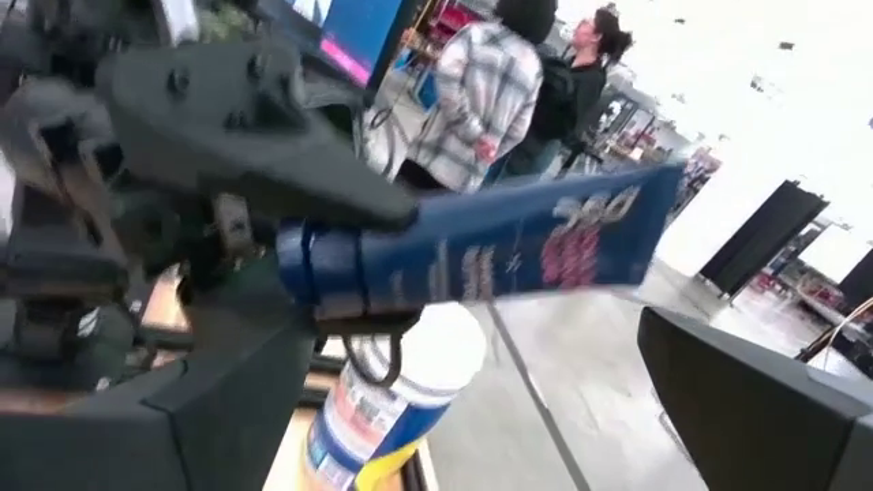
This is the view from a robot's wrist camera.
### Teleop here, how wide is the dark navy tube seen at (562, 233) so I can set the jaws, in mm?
28 millimetres

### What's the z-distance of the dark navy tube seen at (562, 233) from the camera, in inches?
4.2 inches

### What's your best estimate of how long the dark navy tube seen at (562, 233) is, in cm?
9.3 centimetres

